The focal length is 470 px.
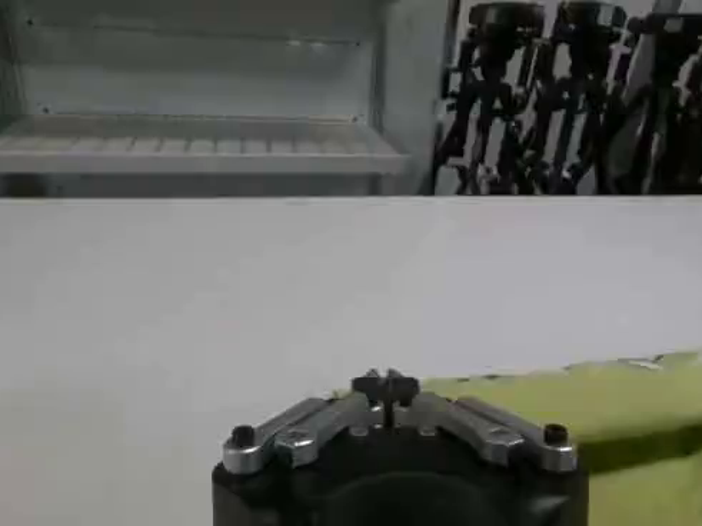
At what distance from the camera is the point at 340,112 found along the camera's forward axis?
4.351 ft

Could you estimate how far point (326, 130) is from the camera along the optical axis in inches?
47.78

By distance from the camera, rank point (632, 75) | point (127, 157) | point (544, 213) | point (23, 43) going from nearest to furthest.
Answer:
point (544, 213), point (127, 157), point (23, 43), point (632, 75)

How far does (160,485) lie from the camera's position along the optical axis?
21.3cm

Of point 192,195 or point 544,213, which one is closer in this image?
point 544,213

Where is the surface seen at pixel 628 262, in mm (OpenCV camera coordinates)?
(278, -1, 467)

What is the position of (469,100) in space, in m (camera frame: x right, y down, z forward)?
(0.311, -0.425, 1.235)

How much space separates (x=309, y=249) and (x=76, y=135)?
0.842 metres

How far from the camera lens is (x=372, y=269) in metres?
0.417

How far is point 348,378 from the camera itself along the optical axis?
28.6 cm

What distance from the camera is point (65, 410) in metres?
0.249

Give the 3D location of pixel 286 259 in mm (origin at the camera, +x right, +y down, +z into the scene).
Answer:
(-57, -3, 424)

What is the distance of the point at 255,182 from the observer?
1318 mm

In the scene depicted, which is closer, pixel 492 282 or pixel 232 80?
pixel 492 282

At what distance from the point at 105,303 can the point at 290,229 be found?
195 mm

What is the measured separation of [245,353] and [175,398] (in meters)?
0.052

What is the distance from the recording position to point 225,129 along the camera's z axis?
1168 mm

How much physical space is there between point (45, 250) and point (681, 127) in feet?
4.995

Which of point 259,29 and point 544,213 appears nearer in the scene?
point 544,213

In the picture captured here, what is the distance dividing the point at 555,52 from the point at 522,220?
31.82 inches

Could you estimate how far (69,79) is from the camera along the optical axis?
1.165 meters

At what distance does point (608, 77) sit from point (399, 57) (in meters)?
0.777

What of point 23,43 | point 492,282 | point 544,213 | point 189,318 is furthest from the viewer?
point 23,43
